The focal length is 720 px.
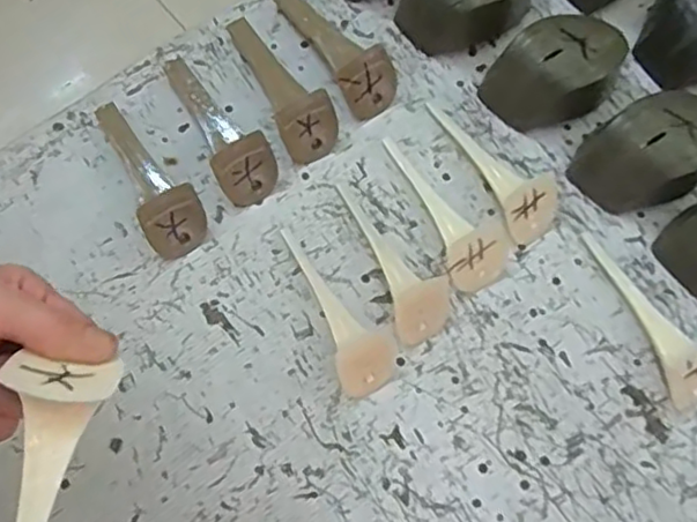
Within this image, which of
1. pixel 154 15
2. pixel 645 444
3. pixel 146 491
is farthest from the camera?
pixel 154 15

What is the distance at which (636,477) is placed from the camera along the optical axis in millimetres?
542

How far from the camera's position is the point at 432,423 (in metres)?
0.536

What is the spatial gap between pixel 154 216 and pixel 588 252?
331 millimetres

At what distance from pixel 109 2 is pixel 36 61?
3.44 inches

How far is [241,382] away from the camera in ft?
1.734

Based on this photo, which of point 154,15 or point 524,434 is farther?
point 154,15

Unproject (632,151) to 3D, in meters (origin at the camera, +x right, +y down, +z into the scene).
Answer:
(0.202, -0.082, 0.557)

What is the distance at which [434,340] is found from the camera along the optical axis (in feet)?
1.812

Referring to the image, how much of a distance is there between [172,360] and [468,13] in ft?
1.170

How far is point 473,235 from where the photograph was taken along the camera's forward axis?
1.767 feet

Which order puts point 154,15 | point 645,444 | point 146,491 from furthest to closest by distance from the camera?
1. point 154,15
2. point 645,444
3. point 146,491

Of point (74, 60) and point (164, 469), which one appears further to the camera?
point (74, 60)

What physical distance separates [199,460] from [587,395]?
27.8 centimetres

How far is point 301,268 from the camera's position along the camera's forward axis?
0.553m

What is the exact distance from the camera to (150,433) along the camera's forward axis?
0.510m

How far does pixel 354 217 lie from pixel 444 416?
0.159 meters

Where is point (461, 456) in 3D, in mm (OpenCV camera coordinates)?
(74, 133, 532)

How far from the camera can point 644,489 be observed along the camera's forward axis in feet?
1.773

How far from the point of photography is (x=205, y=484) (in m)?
0.505

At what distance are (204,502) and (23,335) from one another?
25.0 centimetres

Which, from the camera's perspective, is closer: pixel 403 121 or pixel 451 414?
pixel 451 414

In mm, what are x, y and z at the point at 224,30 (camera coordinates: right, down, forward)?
(-108, -201, 604)
